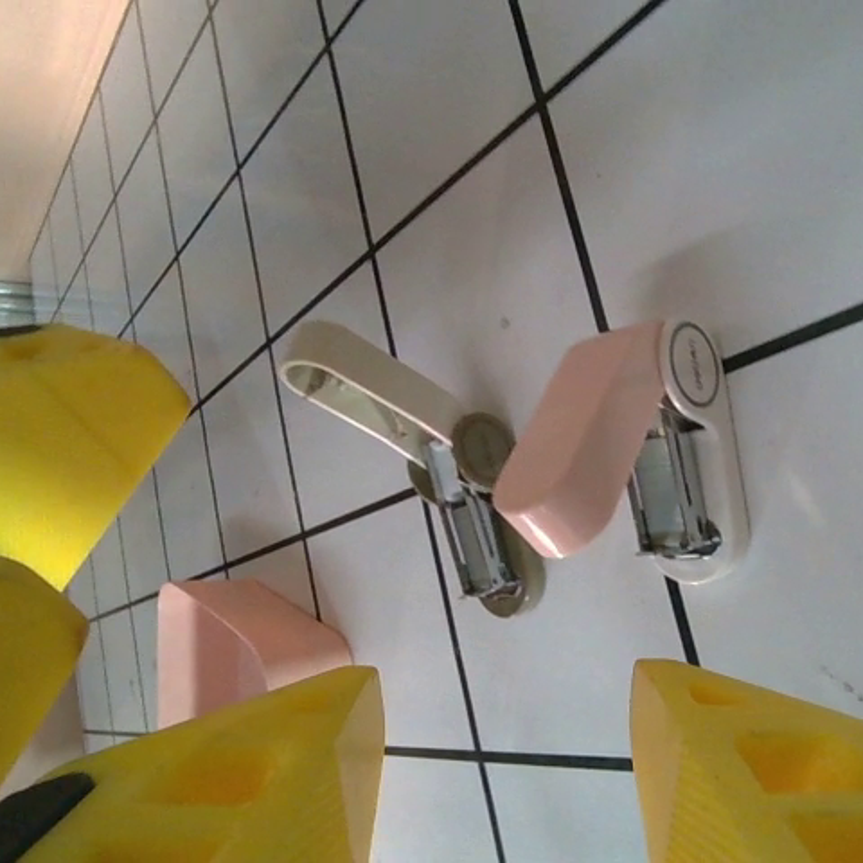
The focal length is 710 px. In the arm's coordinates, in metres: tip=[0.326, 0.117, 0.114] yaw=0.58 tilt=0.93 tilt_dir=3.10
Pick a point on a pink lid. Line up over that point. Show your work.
Pink lid: at (588, 441)
Spot straight below the gripper: (833, 588)
Offset right in the picture ≈ -0.026 m
Offset up in the picture ≈ 0.035 m
Picture right, in the arm's axes = (cos(yaw), sin(yaw)) = (cos(0.58), sin(0.58)) = (0.836, 0.548)
Picture up, in the arm's axes = (-sin(yaw), cos(yaw)) = (-0.548, 0.836)
Move = offset right * picture right + offset up * picture up = -0.026 * (0.836, 0.548) + 0.035 * (-0.548, 0.836) = (-0.041, 0.015) m
Target = tip + move = (0.326, 0.117) + (-0.041, 0.015) = (0.285, 0.132) m
Length of the move = sqrt((-0.041)^2 + 0.015^2) = 0.044 m
Lined up already (within 0.02 m)? 0.044 >= 0.02, so no
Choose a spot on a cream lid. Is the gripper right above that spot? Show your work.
Cream lid: at (365, 385)
Spot straight below the gripper: (833, 588)
Offset right in the picture ≈ -0.106 m
Offset up in the picture ≈ 0.053 m
Picture right, in the arm's axes = (cos(yaw), sin(yaw)) = (cos(0.58), sin(0.58)) = (0.836, 0.548)
Picture up, in the arm's axes = (-sin(yaw), cos(yaw)) = (-0.548, 0.836)
Move = offset right * picture right + offset up * picture up = -0.106 * (0.836, 0.548) + 0.053 * (-0.548, 0.836) = (-0.118, -0.014) m
Target = tip + move = (0.326, 0.117) + (-0.118, -0.014) = (0.208, 0.103) m
Length of the move = sqrt((-0.118)^2 + (-0.014)^2) = 0.119 m
Lined up (within 0.02 m)? 0.119 >= 0.02, so no
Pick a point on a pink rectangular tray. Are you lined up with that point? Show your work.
Pink rectangular tray: at (222, 649)
Spot straight below the gripper: (833, 588)
Offset right in the picture ≈ -0.309 m
Offset up in the picture ≈ -0.070 m
Picture right, in the arm's axes = (cos(yaw), sin(yaw)) = (cos(0.58), sin(0.58)) = (0.836, 0.548)
Picture up, in the arm's axes = (-sin(yaw), cos(yaw)) = (-0.548, 0.836)
Move = offset right * picture right + offset up * picture up = -0.309 * (0.836, 0.548) + (-0.070) * (-0.548, 0.836) = (-0.220, -0.228) m
Target = tip + move = (0.326, 0.117) + (-0.220, -0.228) = (0.106, -0.111) m
Length of the move = sqrt((-0.220)^2 + (-0.228)^2) = 0.317 m
Lined up (within 0.02 m)? 0.317 >= 0.02, so no
